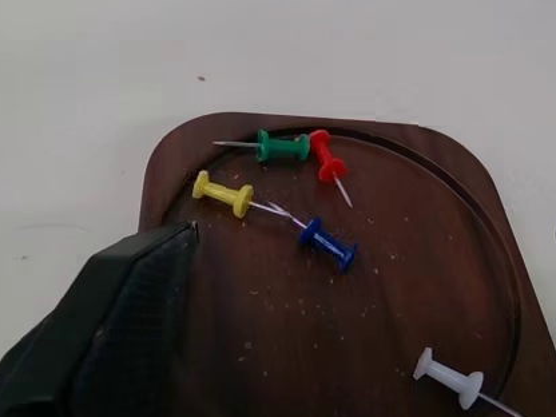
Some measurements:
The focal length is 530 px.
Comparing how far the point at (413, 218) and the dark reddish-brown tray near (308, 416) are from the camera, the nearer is the dark reddish-brown tray near (308, 416).
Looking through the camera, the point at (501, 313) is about 137 mm away.
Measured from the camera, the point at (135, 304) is 75 mm away.
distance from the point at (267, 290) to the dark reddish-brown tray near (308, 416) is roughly 31 mm
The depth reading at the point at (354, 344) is 126 mm.
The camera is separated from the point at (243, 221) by 140 mm.
